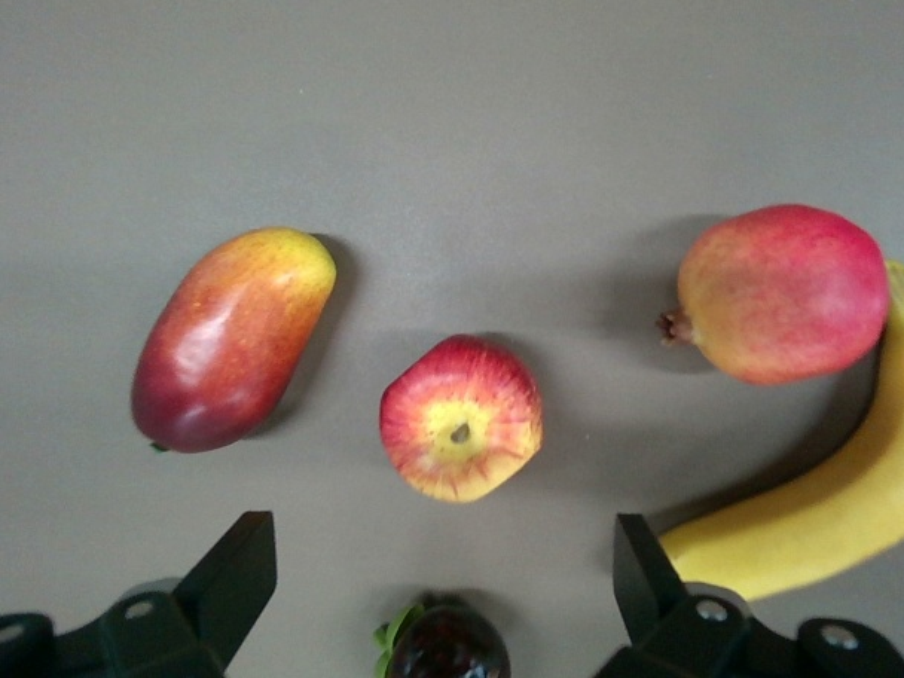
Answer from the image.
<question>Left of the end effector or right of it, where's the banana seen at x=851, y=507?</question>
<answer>Right</answer>
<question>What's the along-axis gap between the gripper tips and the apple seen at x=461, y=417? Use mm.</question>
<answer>70 mm</answer>
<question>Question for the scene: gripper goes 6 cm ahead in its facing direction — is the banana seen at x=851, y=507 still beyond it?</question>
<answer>Yep</answer>
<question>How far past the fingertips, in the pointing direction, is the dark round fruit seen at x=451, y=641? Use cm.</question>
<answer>8.9 cm</answer>
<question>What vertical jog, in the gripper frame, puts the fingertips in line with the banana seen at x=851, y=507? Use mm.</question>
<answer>Down 23 mm</answer>
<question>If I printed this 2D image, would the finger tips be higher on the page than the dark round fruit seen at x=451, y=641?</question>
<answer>Yep</answer>
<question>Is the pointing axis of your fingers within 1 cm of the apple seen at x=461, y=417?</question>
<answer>Nope</answer>
